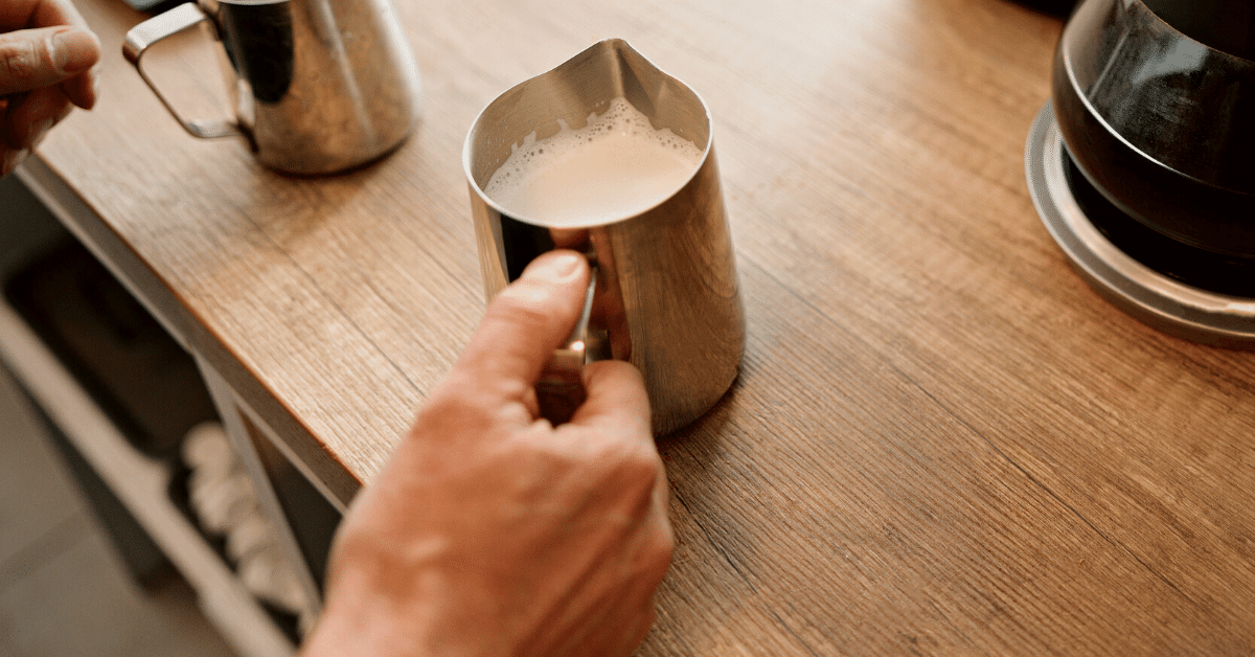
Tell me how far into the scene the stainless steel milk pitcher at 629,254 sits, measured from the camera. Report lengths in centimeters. 30.7 centimeters
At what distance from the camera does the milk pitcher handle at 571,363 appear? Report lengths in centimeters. 31.3 centimeters
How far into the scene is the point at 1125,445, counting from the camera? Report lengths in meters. 0.365 meters
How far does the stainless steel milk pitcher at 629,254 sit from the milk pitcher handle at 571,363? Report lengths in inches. 1.4 inches
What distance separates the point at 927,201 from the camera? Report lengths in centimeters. 43.9 centimeters
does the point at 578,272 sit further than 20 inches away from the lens no
